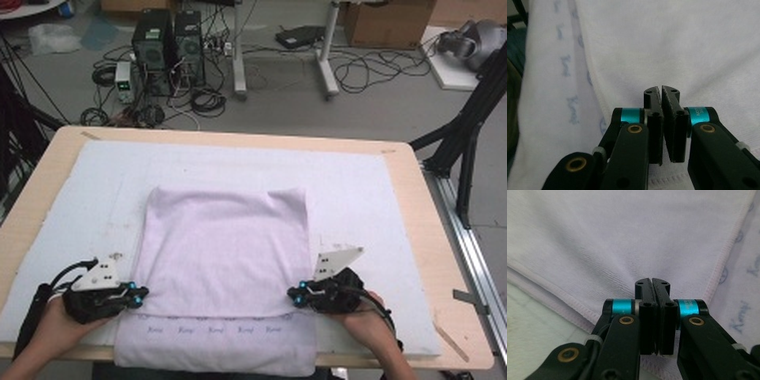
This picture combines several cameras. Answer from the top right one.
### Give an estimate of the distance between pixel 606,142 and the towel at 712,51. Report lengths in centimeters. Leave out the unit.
13.7

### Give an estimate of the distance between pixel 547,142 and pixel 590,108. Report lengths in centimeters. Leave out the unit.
4.0

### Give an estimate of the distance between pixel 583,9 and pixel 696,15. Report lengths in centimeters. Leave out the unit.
13.3

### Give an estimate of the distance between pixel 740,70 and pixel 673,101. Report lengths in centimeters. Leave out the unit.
9.7

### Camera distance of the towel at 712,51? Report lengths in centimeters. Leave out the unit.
15.9

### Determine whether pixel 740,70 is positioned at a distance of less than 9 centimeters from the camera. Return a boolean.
false

